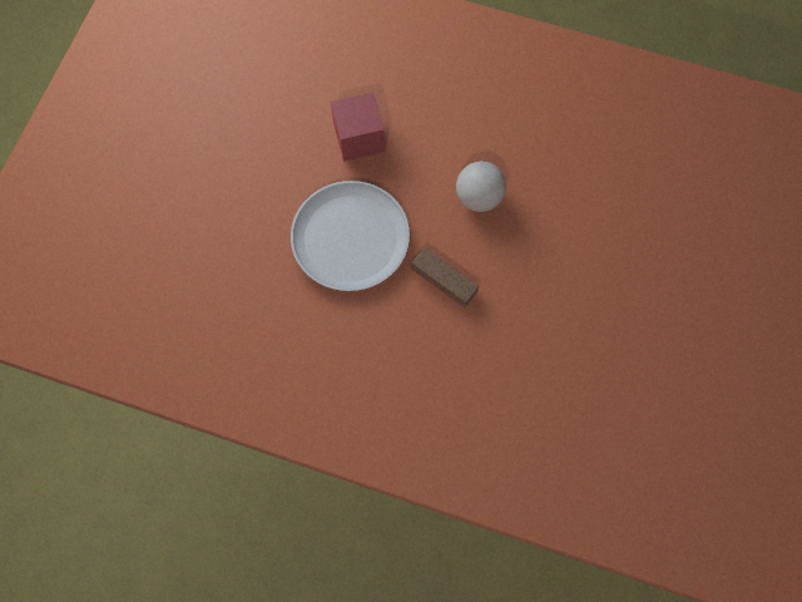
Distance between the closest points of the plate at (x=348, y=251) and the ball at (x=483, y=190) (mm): 63
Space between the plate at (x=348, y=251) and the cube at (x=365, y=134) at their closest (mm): 33
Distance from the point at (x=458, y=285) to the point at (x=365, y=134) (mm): 201
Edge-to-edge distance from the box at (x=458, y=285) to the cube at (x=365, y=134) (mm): 138
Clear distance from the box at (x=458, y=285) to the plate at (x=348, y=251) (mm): 11
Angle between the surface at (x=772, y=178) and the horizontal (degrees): 0
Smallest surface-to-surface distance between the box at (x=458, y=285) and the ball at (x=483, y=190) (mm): 67
